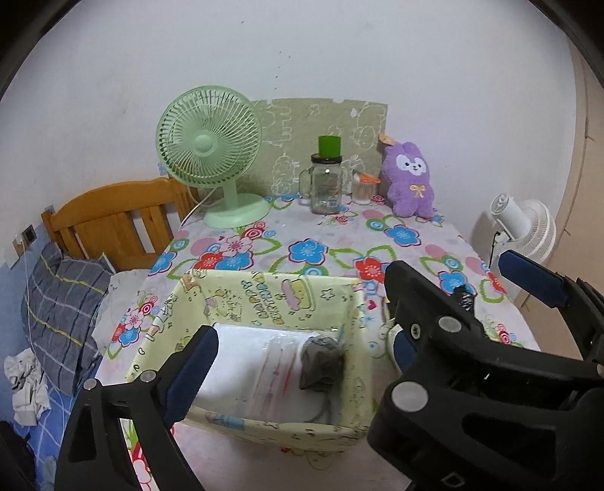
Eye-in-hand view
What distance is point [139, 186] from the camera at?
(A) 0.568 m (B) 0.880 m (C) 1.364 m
A
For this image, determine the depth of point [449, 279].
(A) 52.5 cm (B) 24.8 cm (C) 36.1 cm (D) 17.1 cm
C
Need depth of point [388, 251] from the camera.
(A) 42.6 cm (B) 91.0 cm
A
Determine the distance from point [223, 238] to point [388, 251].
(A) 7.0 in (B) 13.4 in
B
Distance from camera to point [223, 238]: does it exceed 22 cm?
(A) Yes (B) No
A
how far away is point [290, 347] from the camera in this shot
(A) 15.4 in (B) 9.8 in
B
